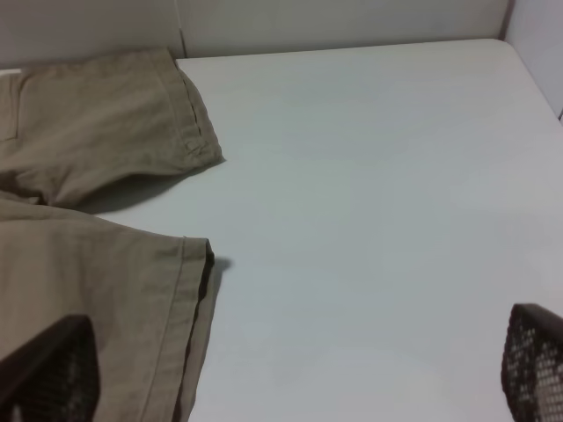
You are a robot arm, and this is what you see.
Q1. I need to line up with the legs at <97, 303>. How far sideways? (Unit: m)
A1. About 0.147 metres left, I think.

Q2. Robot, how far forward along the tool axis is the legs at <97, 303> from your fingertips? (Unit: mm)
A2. Approximately 264 millimetres.

